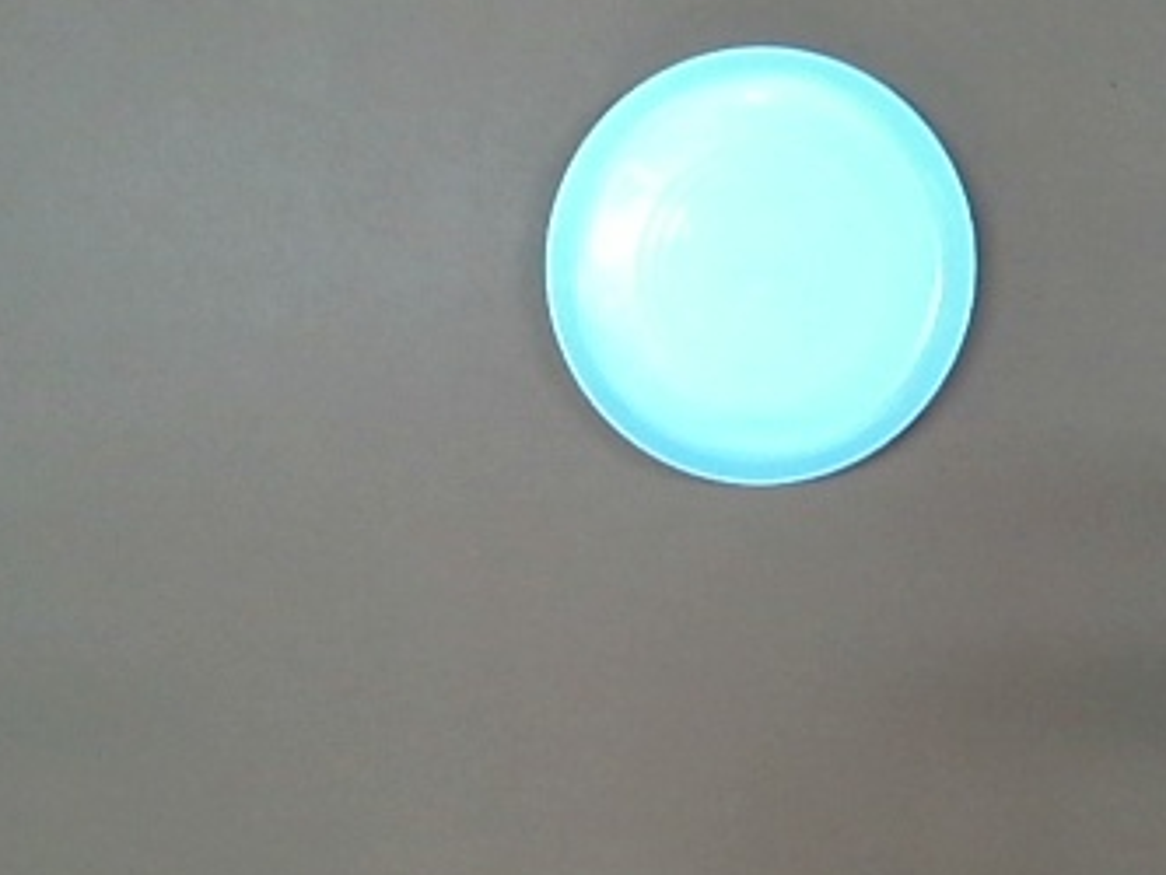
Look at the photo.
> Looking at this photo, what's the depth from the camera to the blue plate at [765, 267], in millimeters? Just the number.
593
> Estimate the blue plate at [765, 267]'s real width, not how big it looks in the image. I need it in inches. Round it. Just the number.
7
